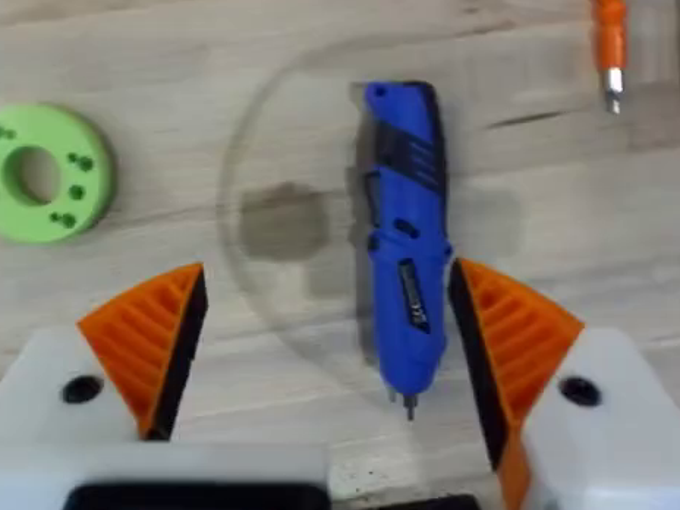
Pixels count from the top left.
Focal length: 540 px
point (317, 106) observed depth: 0.351 meters
point (629, 295) → point (287, 104) length: 0.277 meters
straight-line distance point (317, 106) to point (235, 195): 0.081 meters
3D dist point (98, 19) to point (516, 400): 0.327 meters
viewer distance to point (516, 400): 0.168 meters
point (27, 254) depth estimate: 0.360 meters
